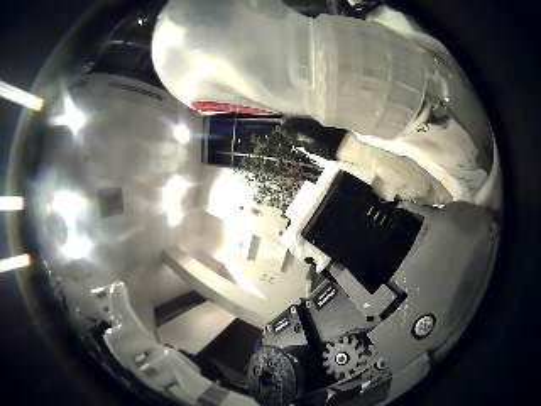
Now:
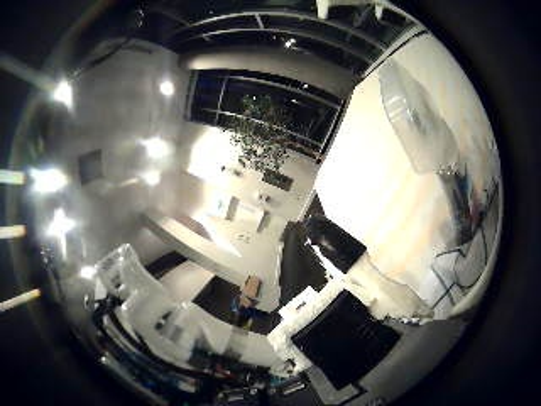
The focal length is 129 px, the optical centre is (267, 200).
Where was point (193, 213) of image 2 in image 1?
[215, 254]
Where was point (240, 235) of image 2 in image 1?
[263, 275]
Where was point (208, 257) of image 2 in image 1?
[228, 299]
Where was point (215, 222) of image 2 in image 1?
[237, 262]
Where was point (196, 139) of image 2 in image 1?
[214, 181]
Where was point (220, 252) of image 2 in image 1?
[242, 294]
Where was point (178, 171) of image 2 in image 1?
[198, 213]
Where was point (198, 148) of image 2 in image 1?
[216, 189]
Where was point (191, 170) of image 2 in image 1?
[211, 210]
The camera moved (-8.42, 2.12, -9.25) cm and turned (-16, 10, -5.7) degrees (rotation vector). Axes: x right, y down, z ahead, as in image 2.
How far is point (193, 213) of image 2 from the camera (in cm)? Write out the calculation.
In image 1: (215, 254)
Lens distortion: too large to triangulate
Estimated depth ≈ 424.1 cm
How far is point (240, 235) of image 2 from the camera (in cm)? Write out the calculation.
In image 1: (263, 275)
Lens distortion: too large to triangulate
Estimated depth ≈ 392.4 cm
